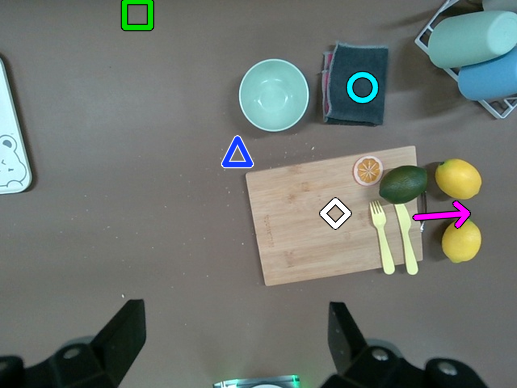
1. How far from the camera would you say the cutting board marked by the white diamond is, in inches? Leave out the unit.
24.2
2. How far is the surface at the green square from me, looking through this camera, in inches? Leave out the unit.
22.0
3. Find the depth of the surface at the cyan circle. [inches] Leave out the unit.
22.3
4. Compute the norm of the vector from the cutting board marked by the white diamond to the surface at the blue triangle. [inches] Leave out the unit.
9.0
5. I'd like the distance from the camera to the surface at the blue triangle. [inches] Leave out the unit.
23.9
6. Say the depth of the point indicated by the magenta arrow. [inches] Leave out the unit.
24.9
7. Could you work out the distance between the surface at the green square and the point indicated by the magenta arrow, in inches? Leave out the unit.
29.2
